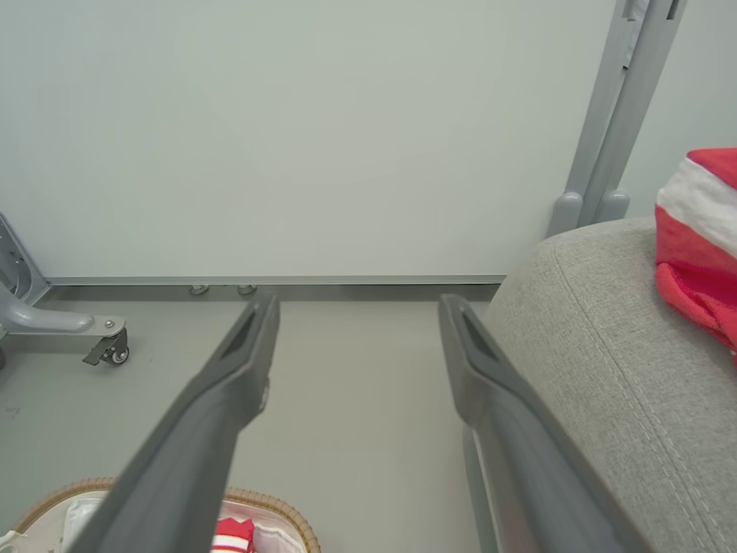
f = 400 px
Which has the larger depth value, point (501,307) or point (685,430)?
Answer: Measured from the camera, the farther of point (501,307) and point (685,430) is point (501,307).
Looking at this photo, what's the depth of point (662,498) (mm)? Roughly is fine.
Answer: The estimated depth of point (662,498) from the camera is 201 millimeters.
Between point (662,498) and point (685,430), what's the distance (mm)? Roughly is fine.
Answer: Taking depth into account, point (662,498) and point (685,430) are 37 millimeters apart.
